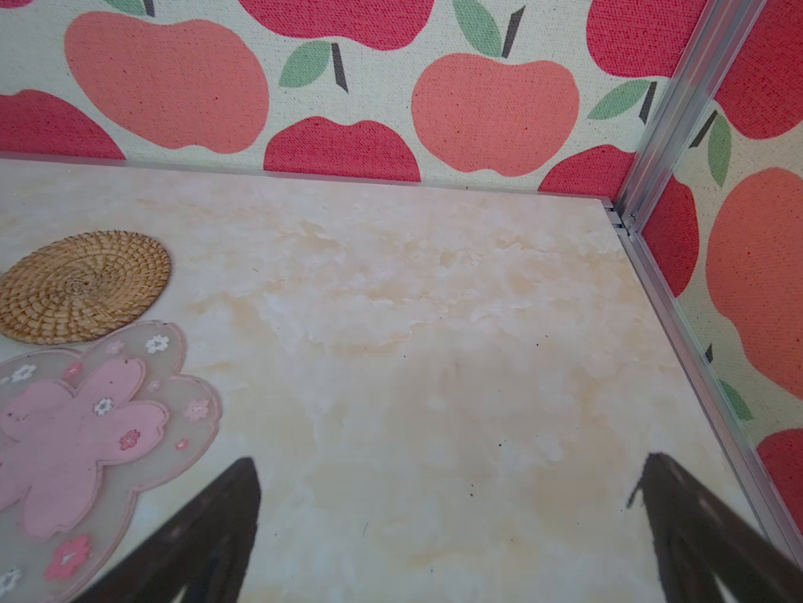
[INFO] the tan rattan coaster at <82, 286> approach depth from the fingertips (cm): 20
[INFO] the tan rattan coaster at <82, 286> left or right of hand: left
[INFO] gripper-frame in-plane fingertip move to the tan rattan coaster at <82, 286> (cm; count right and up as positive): [-28, -7]
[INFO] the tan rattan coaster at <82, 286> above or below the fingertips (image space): above
